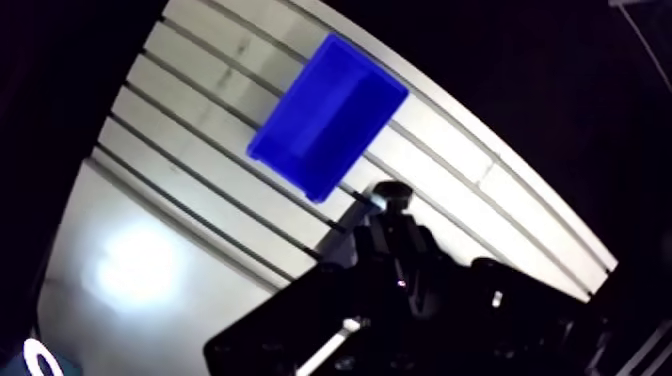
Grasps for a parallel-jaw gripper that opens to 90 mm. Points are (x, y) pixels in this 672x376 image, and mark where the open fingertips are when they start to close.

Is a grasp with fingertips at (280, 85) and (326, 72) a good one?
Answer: No

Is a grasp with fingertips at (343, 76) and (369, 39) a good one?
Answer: Yes

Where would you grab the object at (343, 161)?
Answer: [[286, 62], [320, 95]]

